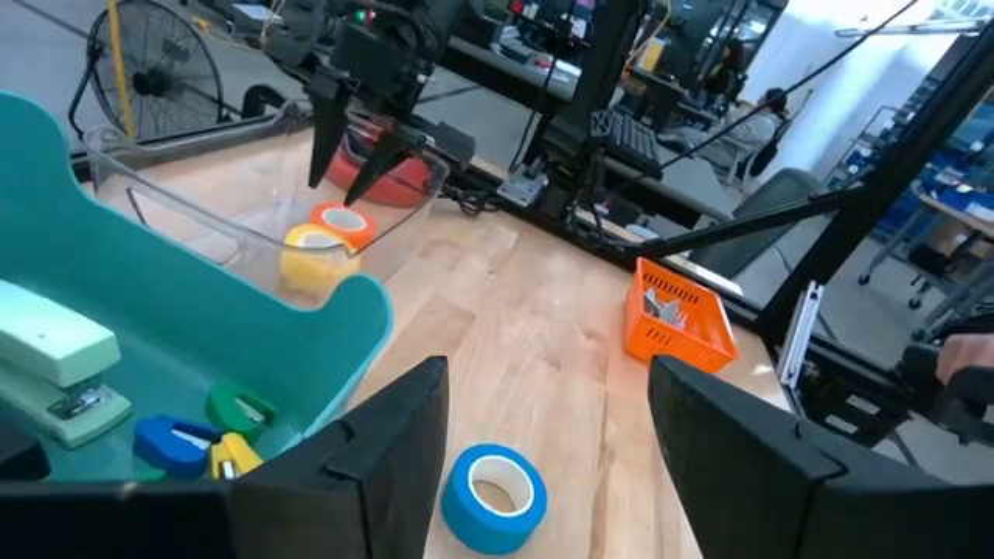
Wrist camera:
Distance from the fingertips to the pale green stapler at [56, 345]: 24.3 centimeters.
